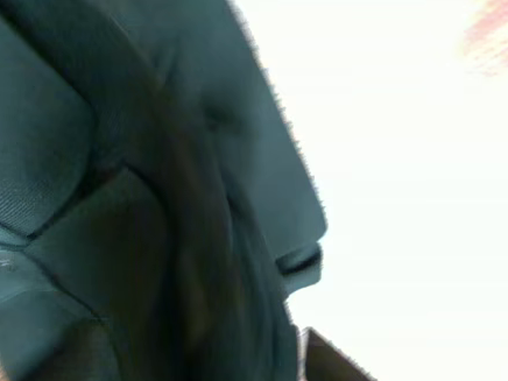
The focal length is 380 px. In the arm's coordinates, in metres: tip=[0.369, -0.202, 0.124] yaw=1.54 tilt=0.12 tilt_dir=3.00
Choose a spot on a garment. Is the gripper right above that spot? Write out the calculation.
Garment: pixel (82, 156)
Spot straight below the gripper: (200, 209)
Error right in the picture ≈ -0.055 m
Error up in the picture ≈ 0.025 m
Picture right, in the arm's axes = (cos(yaw), sin(yaw)) = (cos(1.54), sin(1.54)) = (0.031, 1.000)
Picture up, in the arm's axes = (-sin(yaw), cos(yaw)) = (-1.000, 0.031)
Move = error right × picture right + error up × picture up = -0.055 × (0.031, 1.000) + 0.025 × (-1.000, 0.031) = (-0.027, -0.054) m
Target = tip + move = (0.369, -0.202) + (-0.027, -0.054) = (0.342, -0.256) m
Distance to move = √((-0.027)² + (-0.054)²) = 0.060 m
Lined up (within 0.02 m)? 0.060 ≥ 0.02, so no
